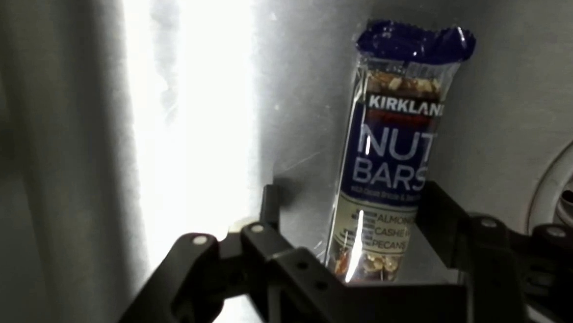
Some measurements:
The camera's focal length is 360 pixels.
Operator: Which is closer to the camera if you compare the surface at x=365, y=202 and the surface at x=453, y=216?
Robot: the surface at x=453, y=216
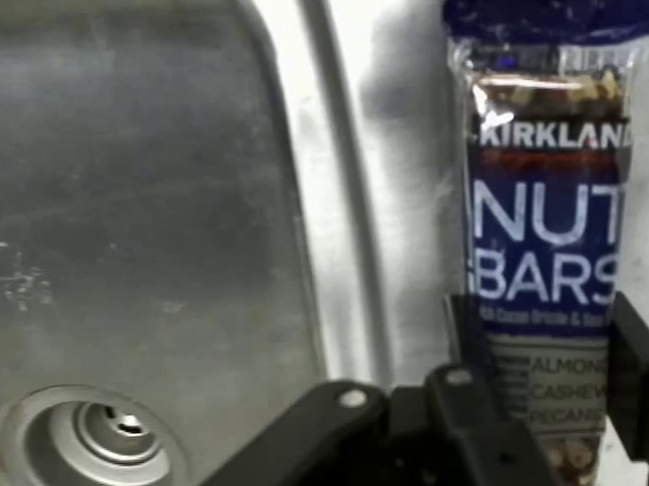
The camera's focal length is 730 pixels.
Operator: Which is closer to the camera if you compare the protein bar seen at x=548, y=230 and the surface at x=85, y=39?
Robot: the protein bar seen at x=548, y=230
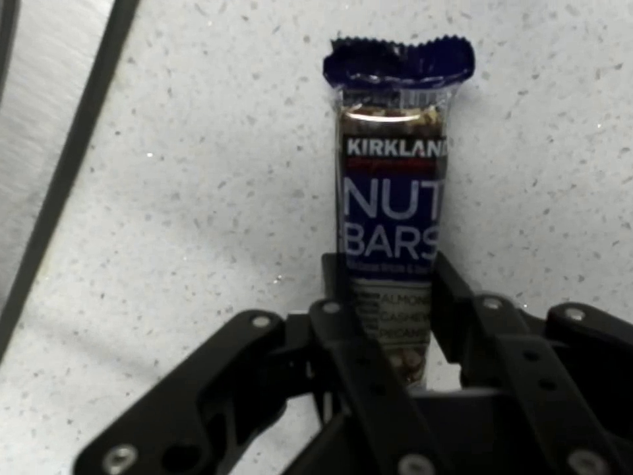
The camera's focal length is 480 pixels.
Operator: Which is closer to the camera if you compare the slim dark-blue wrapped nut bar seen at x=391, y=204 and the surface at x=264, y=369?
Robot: the surface at x=264, y=369
